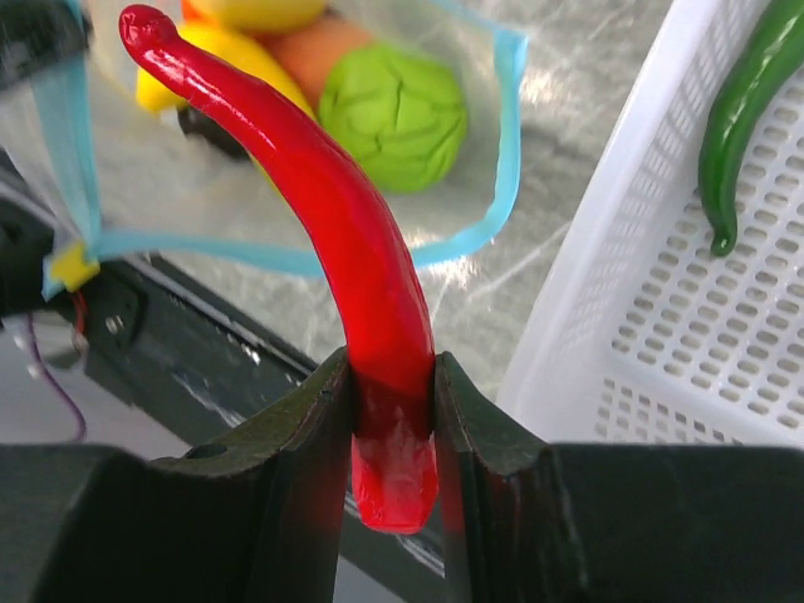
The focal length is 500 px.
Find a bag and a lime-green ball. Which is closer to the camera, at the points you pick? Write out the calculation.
Bag: pixel (79, 166), depth ≈ 14.0 cm
Lime-green ball: pixel (392, 107), depth ≈ 20.7 cm
Compare the depths: 14.0 < 20.7
Closer: bag
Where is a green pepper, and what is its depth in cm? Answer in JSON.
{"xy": [771, 57], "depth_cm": 22.0}
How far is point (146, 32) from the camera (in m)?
0.096
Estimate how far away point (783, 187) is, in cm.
24.7
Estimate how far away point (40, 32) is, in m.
0.112
